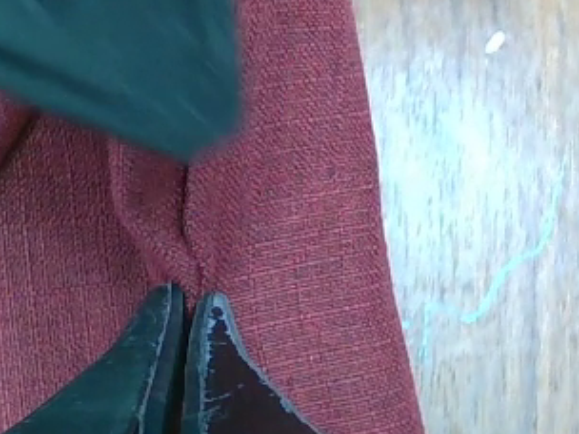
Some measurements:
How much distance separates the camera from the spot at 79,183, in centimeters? 16.4 cm
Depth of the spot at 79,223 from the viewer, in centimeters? 16.4 cm
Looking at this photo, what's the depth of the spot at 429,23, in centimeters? 18.5 cm
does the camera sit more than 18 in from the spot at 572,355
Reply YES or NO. NO
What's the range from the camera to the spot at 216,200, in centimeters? 15.2 cm
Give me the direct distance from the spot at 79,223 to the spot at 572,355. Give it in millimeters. 120 mm
